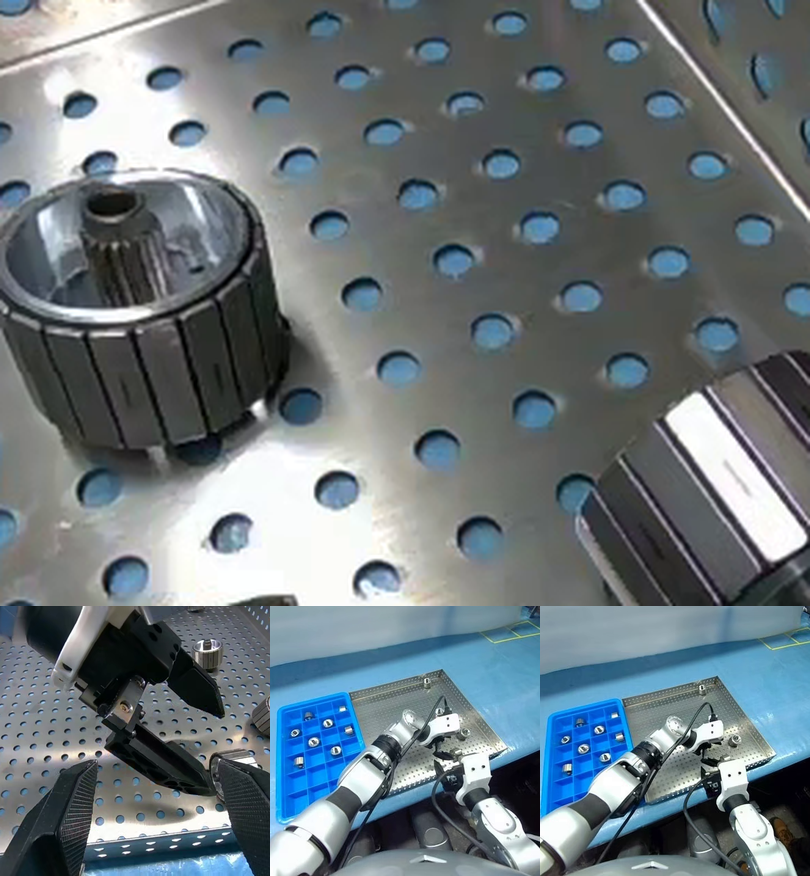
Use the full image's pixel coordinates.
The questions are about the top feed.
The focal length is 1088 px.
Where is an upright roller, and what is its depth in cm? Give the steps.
Position in the image: (133, 312)
Edge pixels: (105, 181), (173, 451)
Apparent span = √((173 − 105)² + (451 − 181)²) = 278 px
Real span ≈ 3.8 cm
Depth = focal length × real span ÷ apparent span = 1088 × 3.8 ÷ 278 = 14.9 cm
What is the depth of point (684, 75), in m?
0.194
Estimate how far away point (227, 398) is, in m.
0.153
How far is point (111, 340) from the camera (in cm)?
13.7
